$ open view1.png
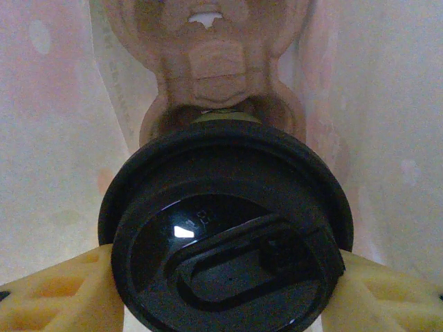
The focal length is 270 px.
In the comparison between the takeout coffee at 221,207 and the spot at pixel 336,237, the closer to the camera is the takeout coffee at 221,207.
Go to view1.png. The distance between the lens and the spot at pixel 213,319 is 82mm.
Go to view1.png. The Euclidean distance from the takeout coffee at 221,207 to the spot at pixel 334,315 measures 50mm.
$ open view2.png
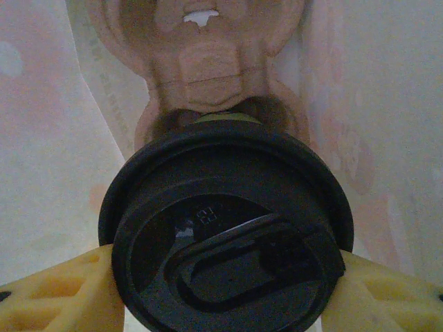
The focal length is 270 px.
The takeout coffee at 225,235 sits 73mm from the camera.
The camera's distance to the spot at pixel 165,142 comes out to 81mm.
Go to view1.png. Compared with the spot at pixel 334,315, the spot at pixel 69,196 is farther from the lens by 143mm.
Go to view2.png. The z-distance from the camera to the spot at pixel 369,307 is 63mm.
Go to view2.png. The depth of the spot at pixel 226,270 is 78mm.
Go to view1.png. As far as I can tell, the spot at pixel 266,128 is 81mm from the camera.
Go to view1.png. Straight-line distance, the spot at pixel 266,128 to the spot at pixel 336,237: 45mm.
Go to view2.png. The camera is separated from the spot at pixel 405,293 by 68mm.
